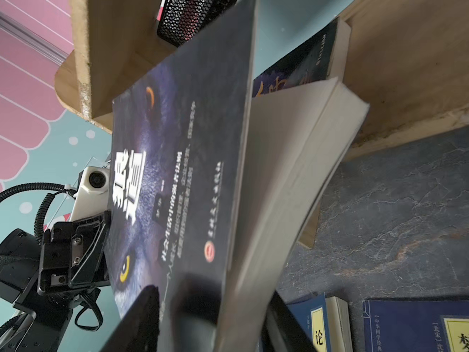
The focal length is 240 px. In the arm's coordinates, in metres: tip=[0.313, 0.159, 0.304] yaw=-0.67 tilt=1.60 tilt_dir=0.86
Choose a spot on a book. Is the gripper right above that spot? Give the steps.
Book: at (432, 343)
Where the gripper would land: (206, 301)
Error right in the image: about -0.011 m (measured in the arm's xy plane; from this camera angle, the point appears right of the landing spot)
Error up in the image: about 0.080 m (measured in the arm's xy plane; from this camera angle, the point appears below the landing spot)
Image right, in the arm's axes = (cos(yaw), sin(yaw)) = (cos(-0.67), sin(-0.67)) = (0.784, -0.621)
Image up, in the arm's axes = (-sin(yaw), cos(yaw)) = (0.621, 0.784)
Move = error right * image right + error up * image up = -0.011 * (0.784, -0.621) + 0.080 * (0.621, 0.784) = (0.041, 0.070) m
New position = tip + move = (0.313, 0.159) + (0.041, 0.070) = (0.354, 0.229) m
Length of the move = sqrt(0.041^2 + 0.070^2) = 0.081 m
Lined up (within 0.02 m)? 0.081 >= 0.02, so no
